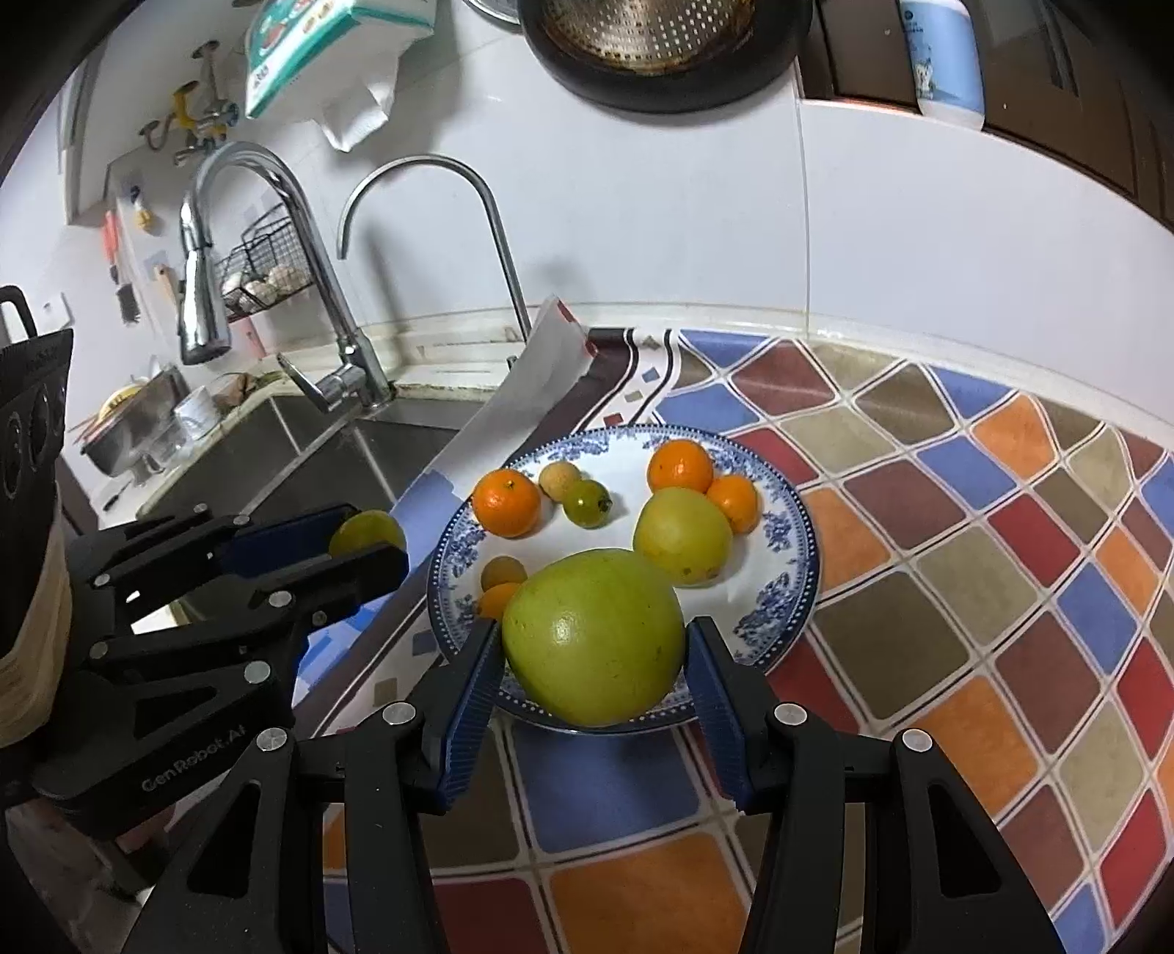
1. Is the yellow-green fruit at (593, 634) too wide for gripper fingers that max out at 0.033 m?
Yep.
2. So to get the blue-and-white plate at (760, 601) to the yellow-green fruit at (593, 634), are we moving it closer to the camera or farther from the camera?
closer
